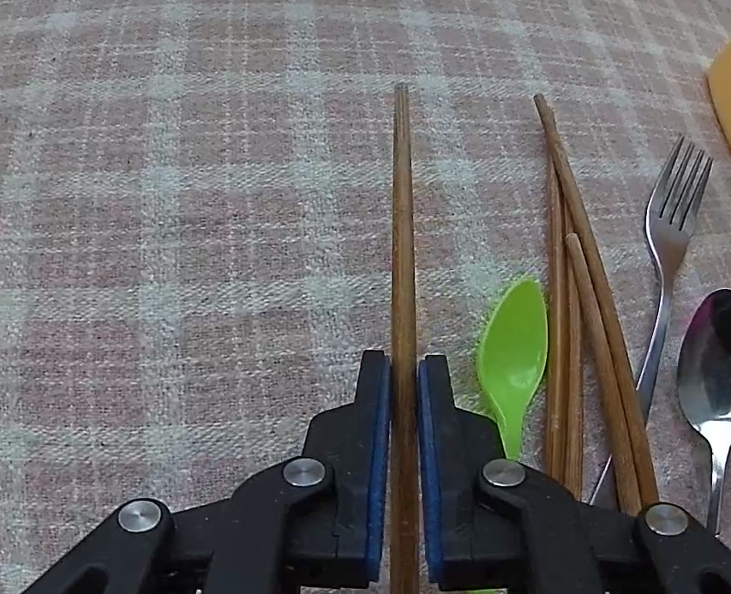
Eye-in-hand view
Input: Guess how far the surface at (615, 180) is from the lens. A rough figure will do.
Output: 0.19 m
Input: how far away is the surface at (615, 180) from the surface at (22, 75)
A rough figure will do.
Output: 0.23 m
Input: At what distance from the camera does the surface at (597, 100) appear? A rough figure will do.
Output: 0.21 m
Input: Next, the distance between the surface at (484, 378) and the surface at (593, 125). A rough figure will do.
Output: 0.12 m
